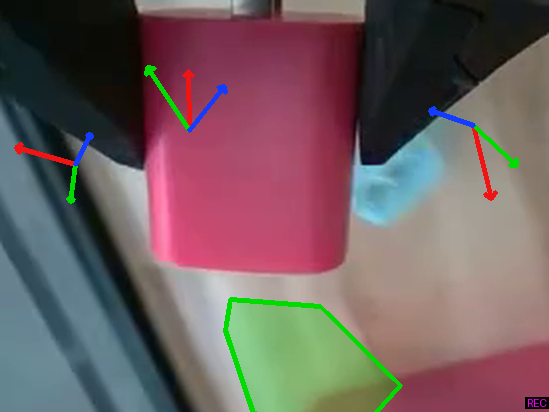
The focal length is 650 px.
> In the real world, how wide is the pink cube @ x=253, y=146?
1.2 inches
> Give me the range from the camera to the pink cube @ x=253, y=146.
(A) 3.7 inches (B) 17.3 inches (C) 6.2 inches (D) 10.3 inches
A
